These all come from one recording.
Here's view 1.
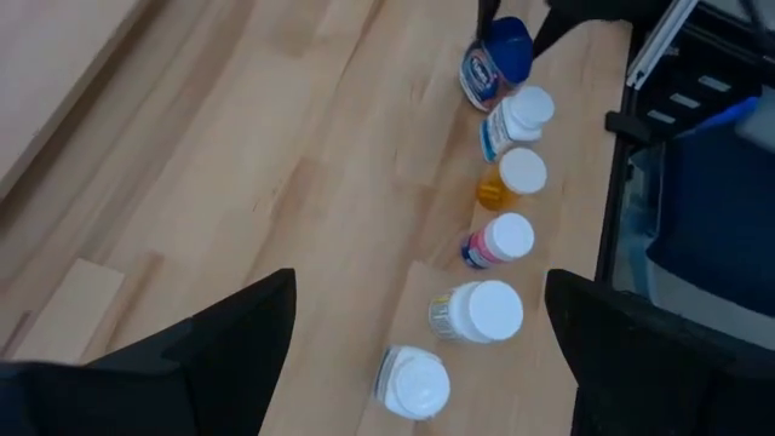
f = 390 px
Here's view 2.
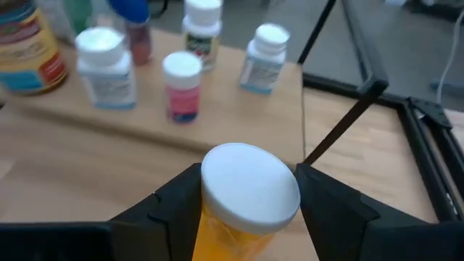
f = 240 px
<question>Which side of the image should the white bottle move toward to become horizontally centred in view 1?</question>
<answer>left</answer>
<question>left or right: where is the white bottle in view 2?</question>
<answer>left</answer>
